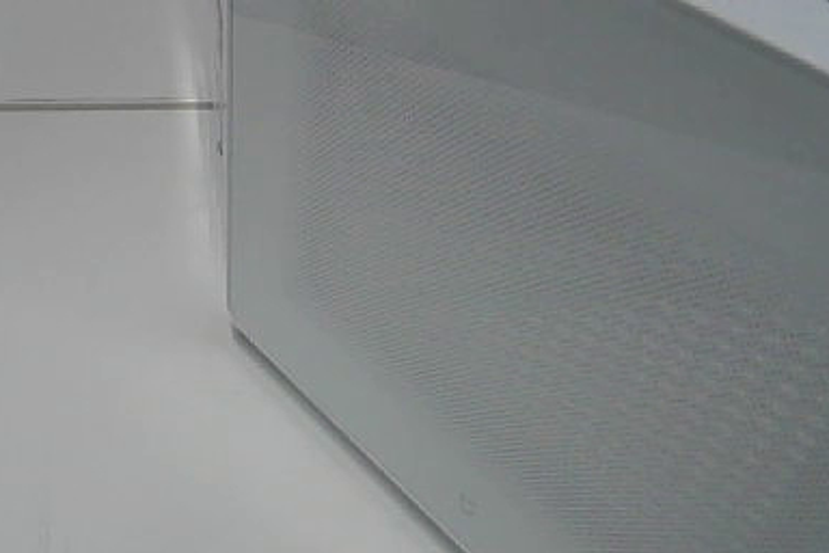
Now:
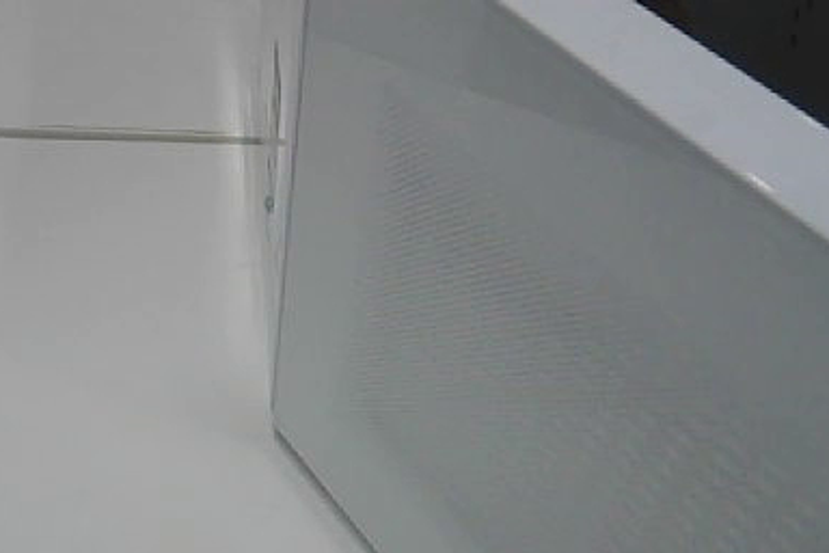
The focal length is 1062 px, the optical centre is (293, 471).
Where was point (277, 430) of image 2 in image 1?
[234, 328]
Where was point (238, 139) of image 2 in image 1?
[193, 104]
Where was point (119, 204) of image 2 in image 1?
[85, 160]
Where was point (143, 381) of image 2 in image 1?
[112, 298]
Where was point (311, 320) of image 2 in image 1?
[255, 204]
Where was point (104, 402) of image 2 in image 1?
[77, 316]
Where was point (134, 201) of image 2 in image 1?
[99, 157]
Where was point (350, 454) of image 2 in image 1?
[298, 328]
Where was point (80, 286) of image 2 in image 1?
[52, 226]
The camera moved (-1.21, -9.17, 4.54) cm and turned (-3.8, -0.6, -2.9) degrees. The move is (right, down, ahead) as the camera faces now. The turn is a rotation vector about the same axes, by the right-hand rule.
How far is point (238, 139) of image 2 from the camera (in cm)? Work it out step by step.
Same point in image 1: (193, 104)
Lens distortion: small
Without the rotation = (193, 104) rotated by (3.8, 0.6, 2.9) degrees = (223, 19)
Disparity in y = 19 - 139 = -120 px
Pixels from centre = 19 - 471 = -452 px
Depth = (focal length * move down - pixels from centre * move ahead) / disparity = (1062 * (-9.17) - (-452) * 4.54) / (-120) = (-9738.54 - (-2052.08)) / (-120) = -7686.46 / (-120) = 64.1 cm
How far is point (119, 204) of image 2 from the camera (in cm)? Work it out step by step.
Same point in image 1: (85, 160)
Lens distortion: small
Without the rotation = (85, 160) rotated by (3.8, 0.6, 2.9) degrees = (110, 72)
Disparity in y = 72 - 204 = -132 px
Pixels from centre = 72 - 471 = -399 px
Depth = (focal length * move down - pixels from centre * move ahead) / disparity = (1062 * (-9.17) - (-399) * 4.54) / (-132) = (-9738.54 - (-1811.46)) / (-132) = -7927.08 / (-132) = 60.1 cm
